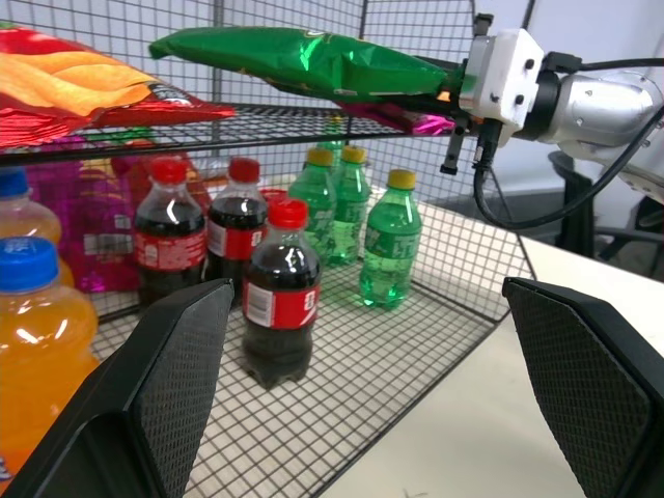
point-to-point distance the cola bottles located at x=275, y=301–pixel x=301, y=257 - 4 cm.
measured depth of pixel x=596, y=429 - 7 cm.
larger camera distance the cola bottles located at x=275, y=301 or pixel x=468, y=79 - The cola bottles located at x=275, y=301.
depth gap pixel x=359, y=203 vs pixel x=297, y=334 - 18 cm.
pixel x=464, y=436 range from camera - 32 cm.
